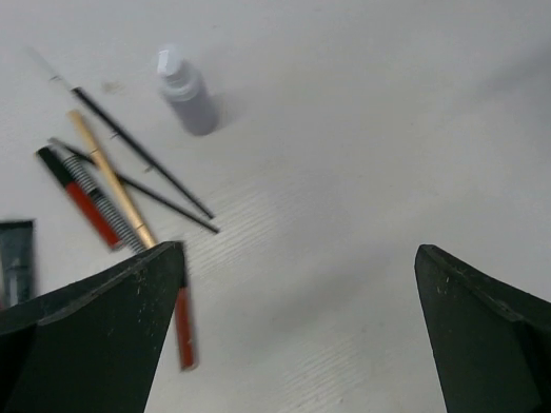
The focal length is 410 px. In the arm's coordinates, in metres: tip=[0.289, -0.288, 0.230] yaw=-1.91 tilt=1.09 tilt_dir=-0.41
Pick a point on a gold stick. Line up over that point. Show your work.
Gold stick: at (78, 119)
Where the gripper would land: (273, 272)
Gap right in the image: about -0.168 m
Gap up in the image: about 0.124 m
Image right, in the arm's axes = (cos(yaw), sin(yaw)) = (cos(-1.91), sin(-1.91)) = (-0.333, -0.943)
Image up, in the arm's axes = (-sin(yaw), cos(yaw)) = (0.943, -0.333)
Move = gap right * image right + gap up * image up = -0.168 * (-0.333, -0.943) + 0.124 * (0.943, -0.333) = (0.173, 0.117) m
Goal = tip + move = (0.289, -0.288) + (0.173, 0.117) = (0.462, -0.171) m
Distance to move = sqrt(0.173^2 + 0.117^2) = 0.209 m
Lined up to begin with (within 0.02 m)? 0.209 >= 0.02, so no
